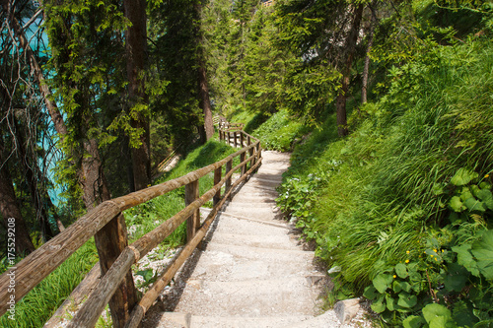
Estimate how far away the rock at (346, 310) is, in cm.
242.4
